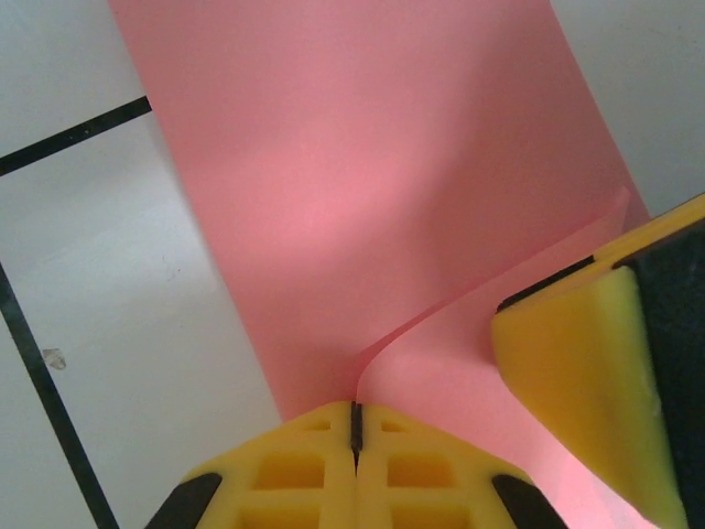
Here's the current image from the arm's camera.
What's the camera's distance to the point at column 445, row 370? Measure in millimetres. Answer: 98 millimetres
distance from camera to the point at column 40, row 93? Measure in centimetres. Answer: 9.8 centimetres
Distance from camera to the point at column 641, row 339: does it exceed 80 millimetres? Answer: no
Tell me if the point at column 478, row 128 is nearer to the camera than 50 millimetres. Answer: no
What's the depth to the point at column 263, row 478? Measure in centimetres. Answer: 6.8 centimetres
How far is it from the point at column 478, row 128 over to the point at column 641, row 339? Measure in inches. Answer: 2.6 inches
